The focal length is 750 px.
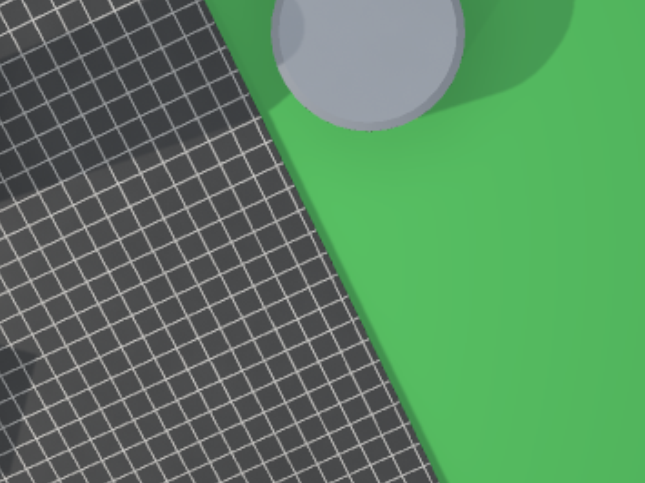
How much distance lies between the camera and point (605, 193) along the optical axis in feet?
1.176

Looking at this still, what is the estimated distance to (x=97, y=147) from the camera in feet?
1.220

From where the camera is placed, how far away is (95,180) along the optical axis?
0.375 metres

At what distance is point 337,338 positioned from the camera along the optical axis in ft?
1.248

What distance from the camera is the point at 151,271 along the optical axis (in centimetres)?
38.1

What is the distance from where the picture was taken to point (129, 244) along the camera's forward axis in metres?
0.380

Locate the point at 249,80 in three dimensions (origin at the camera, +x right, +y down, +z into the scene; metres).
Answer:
(-0.035, -0.078, 0.362)

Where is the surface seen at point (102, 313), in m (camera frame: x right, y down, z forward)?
(-0.108, 0.035, 0.387)

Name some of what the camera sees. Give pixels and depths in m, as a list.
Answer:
- can (367, 31): 0.320 m

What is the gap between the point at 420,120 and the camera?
35.9cm

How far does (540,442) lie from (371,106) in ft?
0.644

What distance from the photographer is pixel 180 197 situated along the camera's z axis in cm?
37.3
